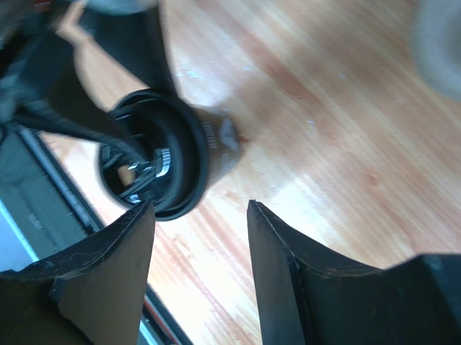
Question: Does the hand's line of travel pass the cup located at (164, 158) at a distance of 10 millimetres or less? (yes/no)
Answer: no

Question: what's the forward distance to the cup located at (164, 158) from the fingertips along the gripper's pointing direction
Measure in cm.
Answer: 4 centimetres

